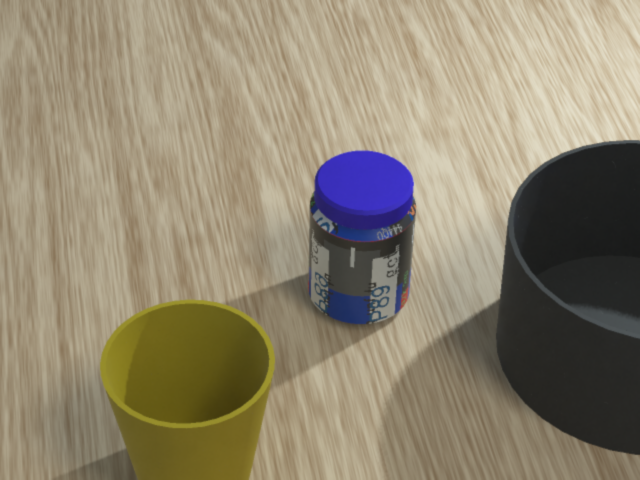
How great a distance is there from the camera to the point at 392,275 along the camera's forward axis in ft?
2.930

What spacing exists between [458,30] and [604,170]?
10.84 inches

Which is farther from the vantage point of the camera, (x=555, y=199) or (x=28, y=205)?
(x=28, y=205)

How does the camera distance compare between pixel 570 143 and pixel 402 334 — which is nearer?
pixel 402 334

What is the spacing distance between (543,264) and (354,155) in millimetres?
149

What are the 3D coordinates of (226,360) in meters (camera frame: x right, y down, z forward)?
(-0.051, 0.066, 0.823)

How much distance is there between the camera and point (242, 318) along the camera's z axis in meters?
0.801

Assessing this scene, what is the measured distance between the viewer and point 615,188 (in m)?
0.928

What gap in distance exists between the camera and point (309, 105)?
42.62 inches

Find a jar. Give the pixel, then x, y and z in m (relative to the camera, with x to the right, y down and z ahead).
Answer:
(361,237), at (0.024, -0.001, 0.867)

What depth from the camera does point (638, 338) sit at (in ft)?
2.576

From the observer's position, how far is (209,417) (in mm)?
851

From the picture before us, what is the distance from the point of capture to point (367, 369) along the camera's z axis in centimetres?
89.4

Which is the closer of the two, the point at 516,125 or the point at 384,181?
the point at 384,181

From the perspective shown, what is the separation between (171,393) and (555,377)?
8.47 inches

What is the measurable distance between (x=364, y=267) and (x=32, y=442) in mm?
216

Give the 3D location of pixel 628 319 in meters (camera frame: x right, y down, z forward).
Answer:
(0.190, 0.049, 0.923)

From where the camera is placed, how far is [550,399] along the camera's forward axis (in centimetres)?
85.2
